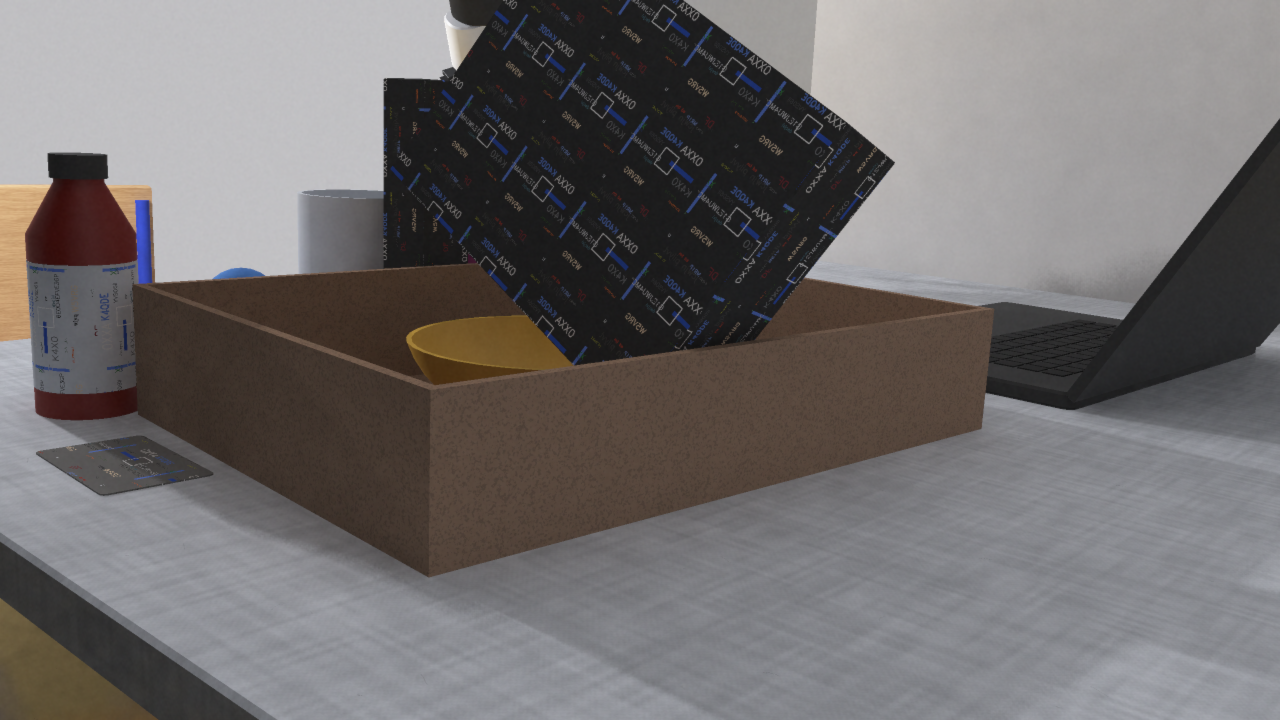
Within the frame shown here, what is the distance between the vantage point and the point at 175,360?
0.624 m

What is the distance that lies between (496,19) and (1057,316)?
27.00 inches

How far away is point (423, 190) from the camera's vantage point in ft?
2.119

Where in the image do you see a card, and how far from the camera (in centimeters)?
[123, 465], 57.8 centimeters

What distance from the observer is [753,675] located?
0.391 metres

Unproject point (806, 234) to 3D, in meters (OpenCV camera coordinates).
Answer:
(0.078, -0.059, 0.556)

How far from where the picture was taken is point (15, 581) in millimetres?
476

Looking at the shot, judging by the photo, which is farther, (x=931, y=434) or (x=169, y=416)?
(x=931, y=434)

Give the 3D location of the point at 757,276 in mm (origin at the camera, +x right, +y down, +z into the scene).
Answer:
(55, -39, 552)

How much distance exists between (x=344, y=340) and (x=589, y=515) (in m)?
0.299

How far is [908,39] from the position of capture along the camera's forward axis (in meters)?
1.458

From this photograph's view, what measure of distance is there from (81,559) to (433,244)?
15.34 inches

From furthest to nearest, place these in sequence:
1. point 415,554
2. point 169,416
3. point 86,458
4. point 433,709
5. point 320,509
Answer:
point 169,416 → point 86,458 → point 320,509 → point 415,554 → point 433,709

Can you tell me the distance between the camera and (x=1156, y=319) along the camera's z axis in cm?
77.0

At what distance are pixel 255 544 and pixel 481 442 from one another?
0.351ft

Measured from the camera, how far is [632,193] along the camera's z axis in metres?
0.572

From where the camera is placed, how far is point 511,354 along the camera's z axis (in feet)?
2.478

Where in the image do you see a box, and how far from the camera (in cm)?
[635, 175], 57.2 cm

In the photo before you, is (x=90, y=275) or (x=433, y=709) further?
(x=90, y=275)
